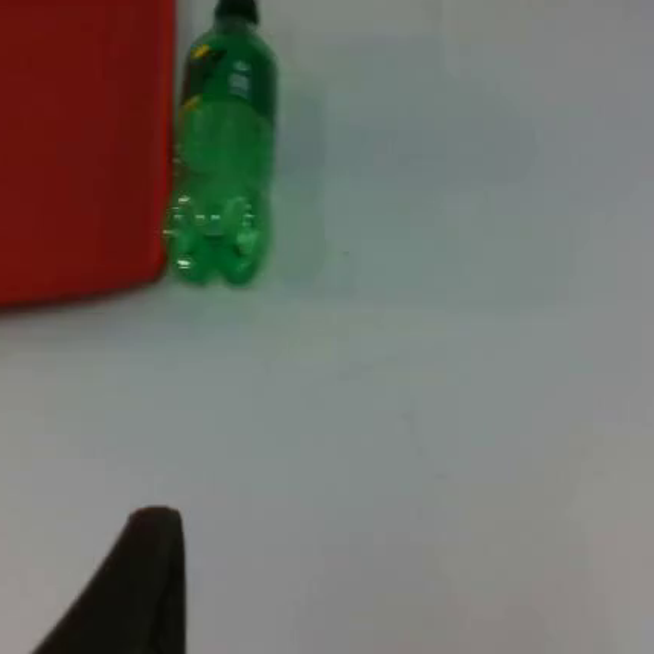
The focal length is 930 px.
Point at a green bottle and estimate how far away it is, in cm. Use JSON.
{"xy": [218, 215], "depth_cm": 48.1}
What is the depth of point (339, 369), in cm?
47.6
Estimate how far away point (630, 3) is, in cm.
67.5
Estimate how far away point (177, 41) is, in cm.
67.0
